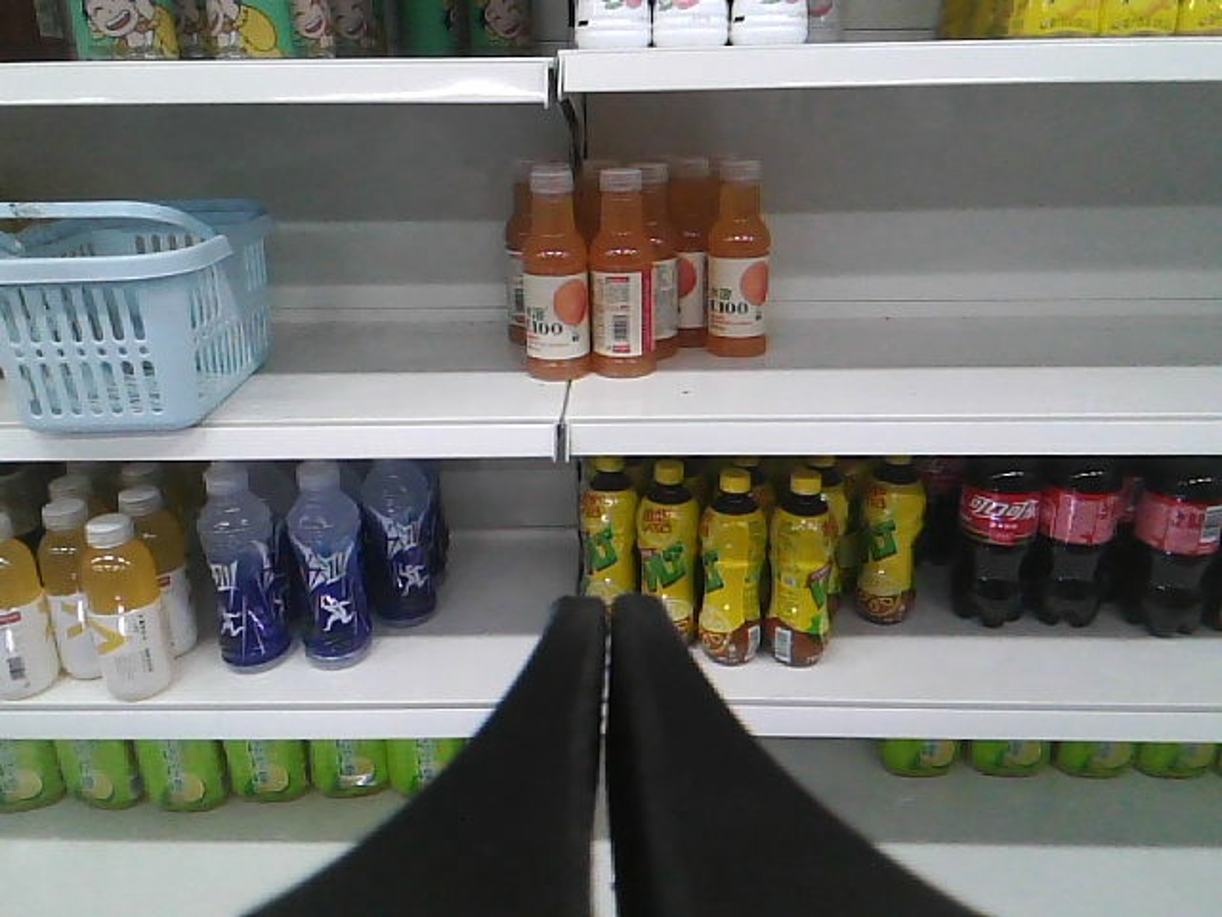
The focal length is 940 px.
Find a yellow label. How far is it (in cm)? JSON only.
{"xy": [608, 511], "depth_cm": 99.1}
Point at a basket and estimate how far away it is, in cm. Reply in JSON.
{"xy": [134, 304], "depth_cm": 76.0}
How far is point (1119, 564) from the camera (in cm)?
104.3
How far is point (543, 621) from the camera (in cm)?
107.9
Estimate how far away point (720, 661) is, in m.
0.987
